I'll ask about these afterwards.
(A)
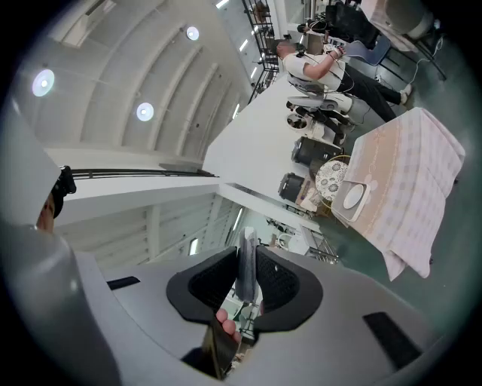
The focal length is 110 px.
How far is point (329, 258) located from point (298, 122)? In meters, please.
3.16 m.
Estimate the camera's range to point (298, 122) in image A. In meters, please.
2.67 m.
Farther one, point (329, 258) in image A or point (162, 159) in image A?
Point (162, 159) in image A.
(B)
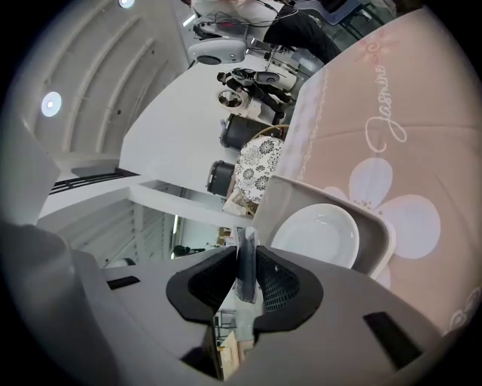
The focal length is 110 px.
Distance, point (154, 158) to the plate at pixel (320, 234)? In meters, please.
2.90 m.
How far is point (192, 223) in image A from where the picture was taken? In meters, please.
2.30 m.
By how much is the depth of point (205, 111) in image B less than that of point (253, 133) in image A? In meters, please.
0.86 m.
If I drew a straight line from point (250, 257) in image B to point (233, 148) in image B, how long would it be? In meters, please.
1.94 m.
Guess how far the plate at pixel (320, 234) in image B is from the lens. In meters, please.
0.13 m.
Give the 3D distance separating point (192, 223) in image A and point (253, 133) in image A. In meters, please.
2.74 m.
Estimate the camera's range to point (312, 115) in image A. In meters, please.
1.95 m.
